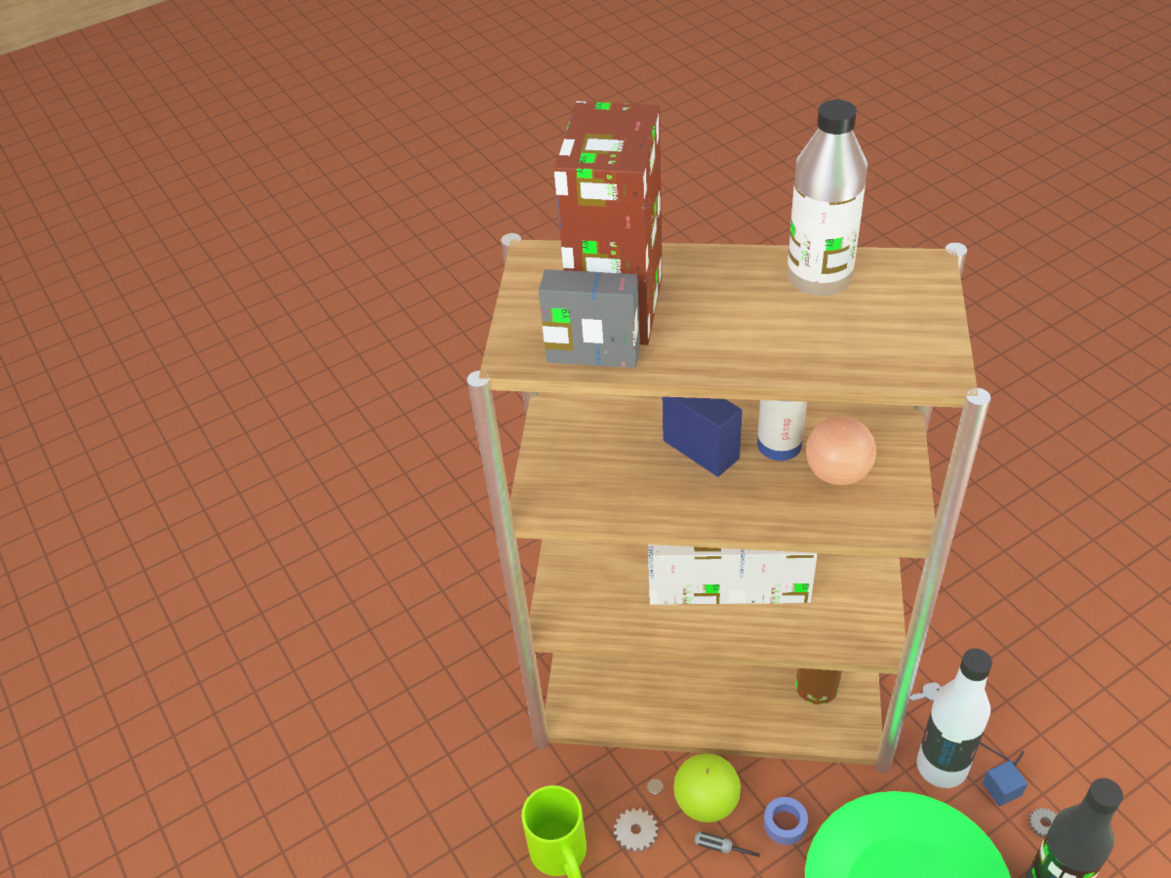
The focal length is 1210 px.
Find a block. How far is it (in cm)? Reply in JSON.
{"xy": [1004, 783], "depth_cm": 138.9}
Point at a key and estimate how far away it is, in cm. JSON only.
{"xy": [927, 692], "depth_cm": 150.6}
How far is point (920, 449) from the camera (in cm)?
121.7
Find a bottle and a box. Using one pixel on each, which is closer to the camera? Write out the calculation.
Bottle: pixel (1079, 836), depth ≈ 120.7 cm
Box: pixel (590, 318), depth ≈ 99.0 cm
Compare the depths: 99.0 < 120.7
Answer: box
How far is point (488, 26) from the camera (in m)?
2.678
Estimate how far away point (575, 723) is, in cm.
149.4
